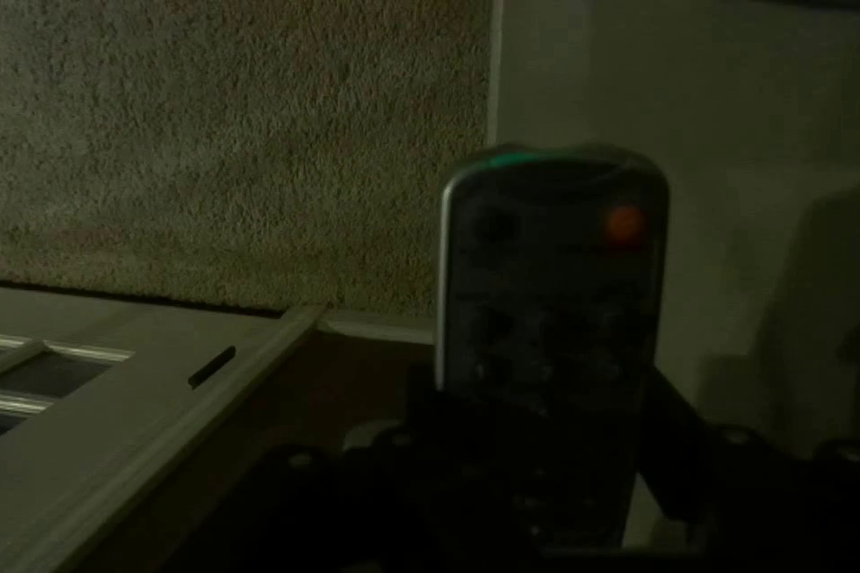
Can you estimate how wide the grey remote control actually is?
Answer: Roughly 45 mm
